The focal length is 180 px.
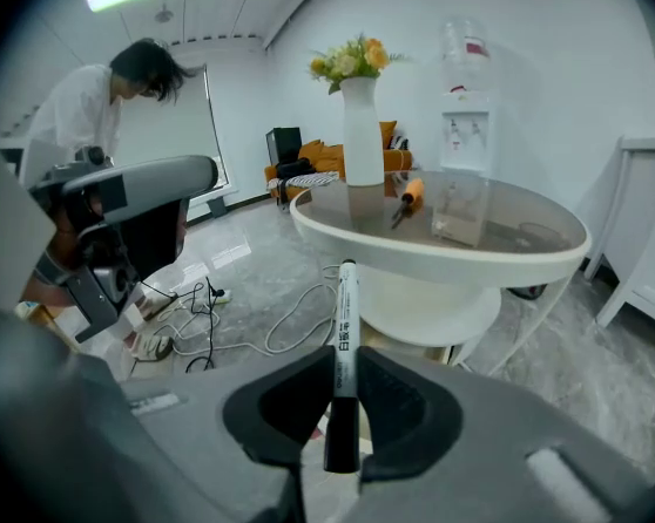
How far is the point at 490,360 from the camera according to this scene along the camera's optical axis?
0.365m

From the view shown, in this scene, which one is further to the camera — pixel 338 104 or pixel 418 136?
pixel 338 104

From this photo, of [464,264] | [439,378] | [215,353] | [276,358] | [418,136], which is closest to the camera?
[439,378]

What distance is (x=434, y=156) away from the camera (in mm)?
1048

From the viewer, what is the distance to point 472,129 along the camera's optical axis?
570mm

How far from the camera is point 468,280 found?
11.5 cm

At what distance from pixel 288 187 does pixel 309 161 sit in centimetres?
41.4

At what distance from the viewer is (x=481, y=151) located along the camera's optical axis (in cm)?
59.3

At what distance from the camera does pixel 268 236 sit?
4.944ft

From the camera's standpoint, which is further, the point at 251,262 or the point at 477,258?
the point at 251,262

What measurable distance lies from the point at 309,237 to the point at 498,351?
2.162 feet

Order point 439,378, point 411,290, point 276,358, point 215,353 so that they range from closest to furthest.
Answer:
point 439,378, point 276,358, point 411,290, point 215,353

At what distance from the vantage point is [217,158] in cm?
250.9

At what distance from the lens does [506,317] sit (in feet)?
1.490

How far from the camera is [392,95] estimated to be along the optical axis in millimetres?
1043

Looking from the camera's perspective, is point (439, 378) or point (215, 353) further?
point (215, 353)

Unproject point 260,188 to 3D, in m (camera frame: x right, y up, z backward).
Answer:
(-1.228, 1.300, -2.979)

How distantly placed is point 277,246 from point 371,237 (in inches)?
47.49

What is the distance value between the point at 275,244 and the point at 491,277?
1338 mm

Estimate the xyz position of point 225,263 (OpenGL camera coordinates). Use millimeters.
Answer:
(-739, -15, -1219)

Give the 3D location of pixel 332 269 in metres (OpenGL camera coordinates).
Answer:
(0.027, -0.040, -0.923)

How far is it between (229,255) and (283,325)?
942mm

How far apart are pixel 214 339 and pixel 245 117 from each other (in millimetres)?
3318
